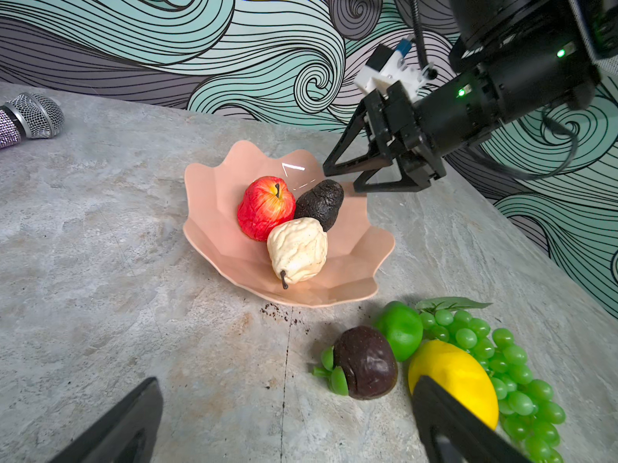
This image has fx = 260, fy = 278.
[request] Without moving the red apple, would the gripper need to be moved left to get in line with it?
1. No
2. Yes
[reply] 2
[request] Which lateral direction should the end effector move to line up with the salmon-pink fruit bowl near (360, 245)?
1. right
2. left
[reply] 1
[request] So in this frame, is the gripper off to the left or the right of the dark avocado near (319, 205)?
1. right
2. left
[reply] 2
